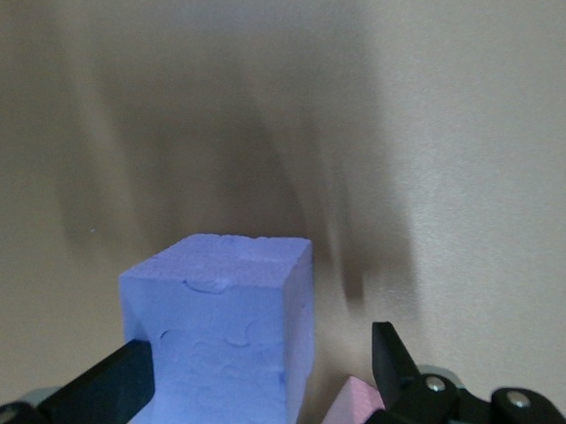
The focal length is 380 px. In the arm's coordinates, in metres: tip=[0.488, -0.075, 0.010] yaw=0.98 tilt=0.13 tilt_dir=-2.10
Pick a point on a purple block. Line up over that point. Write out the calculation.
Purple block: at (220, 304)
Where the gripper would land: (261, 328)
Gap right in the picture ≈ -0.005 m
Gap up in the picture ≈ 0.028 m
Picture right, in the arm's axes = (cos(yaw), sin(yaw)) = (cos(0.98), sin(0.98)) = (0.557, 0.830)
Picture up, in the arm's axes = (-sin(yaw), cos(yaw)) = (-0.830, 0.557)
Move = gap right * picture right + gap up * picture up = -0.005 * (0.557, 0.830) + 0.028 * (-0.830, 0.557) = (-0.026, 0.011) m
Target = tip + move = (0.488, -0.075) + (-0.026, 0.011) = (0.462, -0.064) m
Distance to move = sqrt((-0.026)^2 + 0.011^2) = 0.028 m
Lined up to begin with (within 0.02 m)? 0.028 >= 0.02, so no
